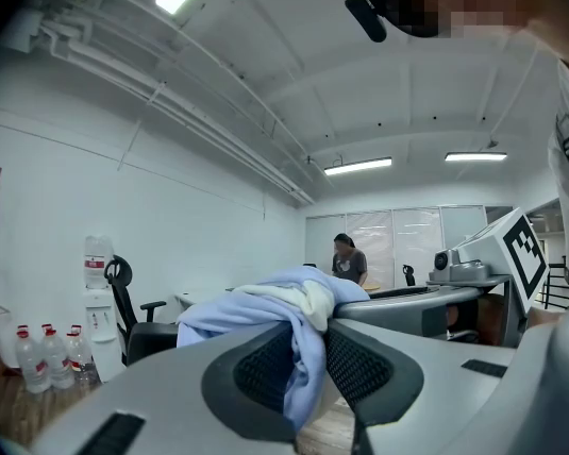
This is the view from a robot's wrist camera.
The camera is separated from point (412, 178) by 2.9 m.
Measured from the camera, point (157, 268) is 1.6 m away.
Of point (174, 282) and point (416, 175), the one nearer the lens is point (174, 282).
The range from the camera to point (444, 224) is 2.4 m.
